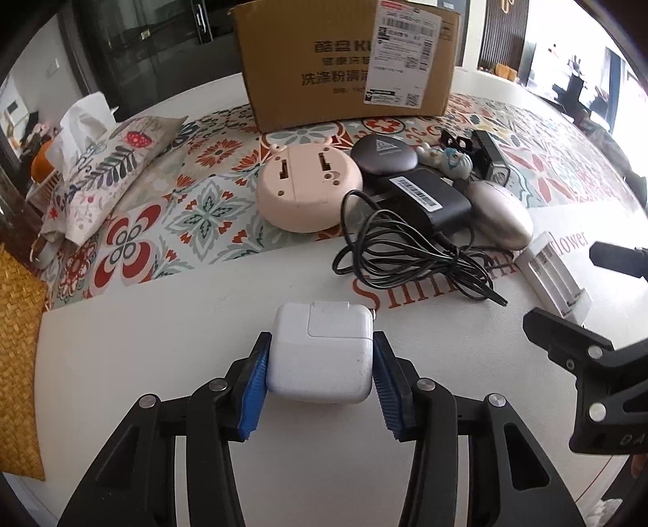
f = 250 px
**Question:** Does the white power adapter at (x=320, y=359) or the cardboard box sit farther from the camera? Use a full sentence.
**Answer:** Of the white power adapter at (x=320, y=359) and the cardboard box, the one farther from the camera is the cardboard box.

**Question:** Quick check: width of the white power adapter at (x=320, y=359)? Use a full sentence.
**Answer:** The width of the white power adapter at (x=320, y=359) is 42 millimetres.

